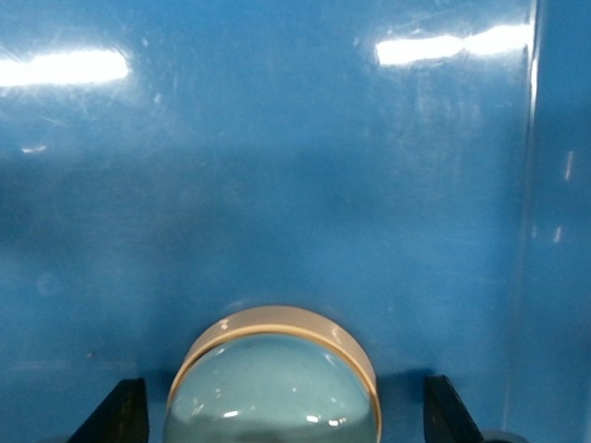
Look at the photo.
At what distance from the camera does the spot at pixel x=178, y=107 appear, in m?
Roughly 0.133 m.

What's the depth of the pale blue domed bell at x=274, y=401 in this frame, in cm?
Roughly 11.9 cm.

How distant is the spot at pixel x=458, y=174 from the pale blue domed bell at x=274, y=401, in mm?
Roughly 80 mm.

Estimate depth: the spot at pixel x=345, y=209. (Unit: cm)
Roughly 13.7 cm.

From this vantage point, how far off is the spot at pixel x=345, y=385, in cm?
Roughly 12.5 cm.

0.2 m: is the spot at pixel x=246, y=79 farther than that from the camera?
Nope.

